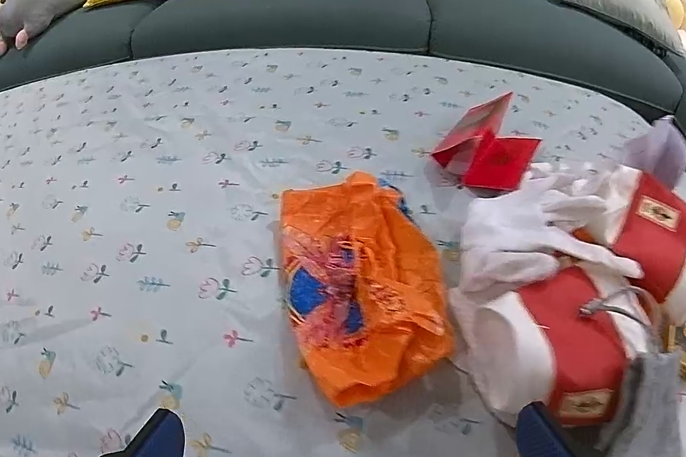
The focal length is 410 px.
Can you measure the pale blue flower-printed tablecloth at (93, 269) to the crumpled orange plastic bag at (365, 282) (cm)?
19.0
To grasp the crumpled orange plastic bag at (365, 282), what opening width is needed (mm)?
89
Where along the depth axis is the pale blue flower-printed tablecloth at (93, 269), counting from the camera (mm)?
248
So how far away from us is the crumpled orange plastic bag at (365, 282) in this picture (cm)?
22.4
